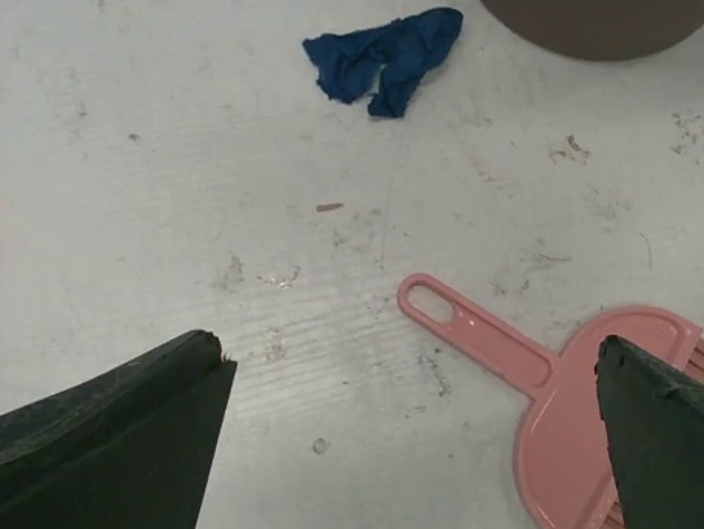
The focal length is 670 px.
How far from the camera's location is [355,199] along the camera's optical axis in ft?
1.06

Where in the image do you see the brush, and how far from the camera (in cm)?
(570, 435), 29.7 cm

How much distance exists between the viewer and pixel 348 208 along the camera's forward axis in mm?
321

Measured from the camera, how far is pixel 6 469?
76 mm

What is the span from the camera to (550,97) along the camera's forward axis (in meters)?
0.33

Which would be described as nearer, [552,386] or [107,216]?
[552,386]

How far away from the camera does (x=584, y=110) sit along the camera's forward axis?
331 millimetres

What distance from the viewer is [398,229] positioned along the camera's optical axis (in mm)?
319

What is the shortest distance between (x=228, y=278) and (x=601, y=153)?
0.19 m

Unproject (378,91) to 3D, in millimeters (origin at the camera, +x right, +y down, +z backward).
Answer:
(14, -85, -331)

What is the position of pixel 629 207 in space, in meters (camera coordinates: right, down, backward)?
(0.139, -0.029, -0.320)

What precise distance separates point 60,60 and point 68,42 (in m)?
0.01

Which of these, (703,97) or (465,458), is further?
(703,97)

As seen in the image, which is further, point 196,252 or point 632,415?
point 196,252

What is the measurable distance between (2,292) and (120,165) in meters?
0.08

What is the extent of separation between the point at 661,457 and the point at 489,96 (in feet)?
0.85

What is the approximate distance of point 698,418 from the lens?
9.0 cm

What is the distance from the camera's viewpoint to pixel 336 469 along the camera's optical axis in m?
0.30
